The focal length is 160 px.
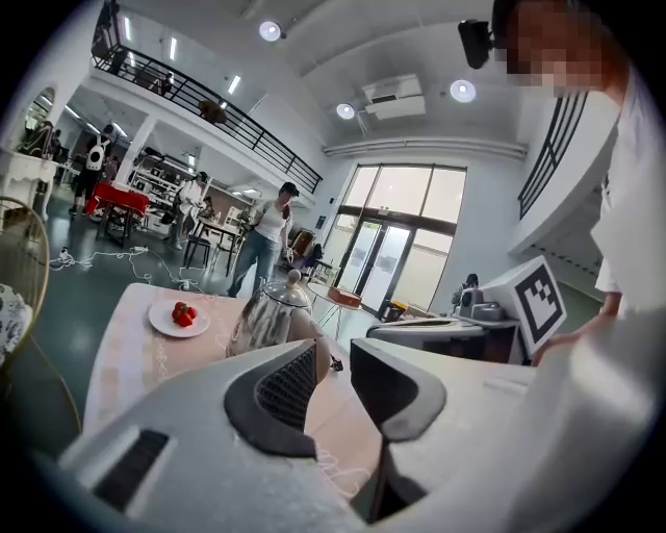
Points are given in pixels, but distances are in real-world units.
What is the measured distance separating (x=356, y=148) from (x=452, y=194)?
3.243m

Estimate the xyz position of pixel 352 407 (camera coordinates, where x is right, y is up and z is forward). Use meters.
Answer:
(0.040, -0.310, 0.266)

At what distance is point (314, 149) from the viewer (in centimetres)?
475.3

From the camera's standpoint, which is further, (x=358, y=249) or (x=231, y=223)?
(x=231, y=223)

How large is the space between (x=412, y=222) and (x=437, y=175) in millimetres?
1530

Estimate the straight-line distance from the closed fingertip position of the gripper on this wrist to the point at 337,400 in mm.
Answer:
295

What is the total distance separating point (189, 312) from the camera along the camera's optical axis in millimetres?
297

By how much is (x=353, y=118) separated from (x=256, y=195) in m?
4.710

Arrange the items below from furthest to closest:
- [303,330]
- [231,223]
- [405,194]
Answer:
[231,223], [405,194], [303,330]

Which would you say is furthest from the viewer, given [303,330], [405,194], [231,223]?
[231,223]

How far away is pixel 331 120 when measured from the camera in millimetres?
4377

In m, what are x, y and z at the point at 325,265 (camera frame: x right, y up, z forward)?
(-0.225, -0.069, 4.237)

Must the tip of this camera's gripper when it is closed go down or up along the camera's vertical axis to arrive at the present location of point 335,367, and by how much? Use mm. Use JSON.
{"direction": "down", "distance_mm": 235}

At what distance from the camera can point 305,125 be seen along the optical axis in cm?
412.3

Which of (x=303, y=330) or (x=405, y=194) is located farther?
(x=405, y=194)

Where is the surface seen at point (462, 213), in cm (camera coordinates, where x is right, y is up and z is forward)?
(284.7, 109.5, 281.7)

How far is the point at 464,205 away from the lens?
2.802 metres

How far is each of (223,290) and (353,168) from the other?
5048 millimetres

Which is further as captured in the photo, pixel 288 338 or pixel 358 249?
pixel 358 249

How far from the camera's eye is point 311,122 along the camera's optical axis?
4179mm

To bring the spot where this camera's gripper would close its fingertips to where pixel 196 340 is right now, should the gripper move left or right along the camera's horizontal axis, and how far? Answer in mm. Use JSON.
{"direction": "left", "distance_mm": 304}

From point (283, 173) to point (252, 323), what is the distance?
16.171ft

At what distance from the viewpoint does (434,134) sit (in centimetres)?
300.9

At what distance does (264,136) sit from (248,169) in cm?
111.3

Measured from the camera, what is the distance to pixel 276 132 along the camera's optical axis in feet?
12.027

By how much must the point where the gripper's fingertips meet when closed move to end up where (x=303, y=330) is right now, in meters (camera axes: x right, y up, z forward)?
(-0.052, -0.044, 0.106)

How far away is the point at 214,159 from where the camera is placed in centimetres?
342.9
